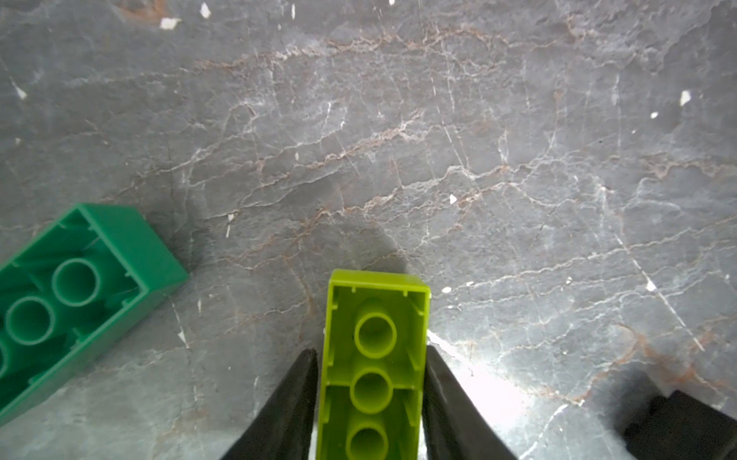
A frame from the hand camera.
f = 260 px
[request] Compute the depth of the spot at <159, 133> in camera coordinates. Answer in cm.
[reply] 9.8 cm.
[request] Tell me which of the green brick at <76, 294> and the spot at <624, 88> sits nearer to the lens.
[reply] The green brick at <76, 294>.
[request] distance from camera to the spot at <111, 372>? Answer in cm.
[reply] 9.6 cm.
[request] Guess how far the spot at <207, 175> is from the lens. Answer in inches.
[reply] 3.9 in.
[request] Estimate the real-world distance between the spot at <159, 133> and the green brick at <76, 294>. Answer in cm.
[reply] 5.7 cm.
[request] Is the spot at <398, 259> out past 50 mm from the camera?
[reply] Yes.
